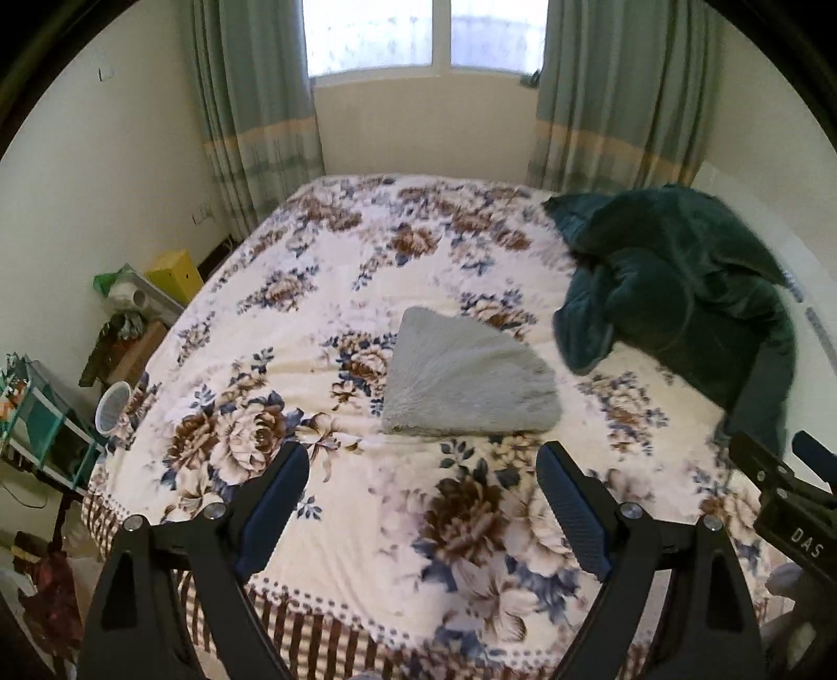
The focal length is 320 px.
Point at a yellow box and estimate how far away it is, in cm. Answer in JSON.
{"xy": [174, 275], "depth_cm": 133.0}
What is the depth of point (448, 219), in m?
1.025
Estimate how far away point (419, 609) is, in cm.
36.4
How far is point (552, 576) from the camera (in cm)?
38.6
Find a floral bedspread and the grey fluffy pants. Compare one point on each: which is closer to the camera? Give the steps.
Floral bedspread: at (365, 529), depth ≈ 44.5 cm
Grey fluffy pants: at (465, 384), depth ≈ 55.2 cm
Comparison: 44.5 < 55.2
Answer: floral bedspread
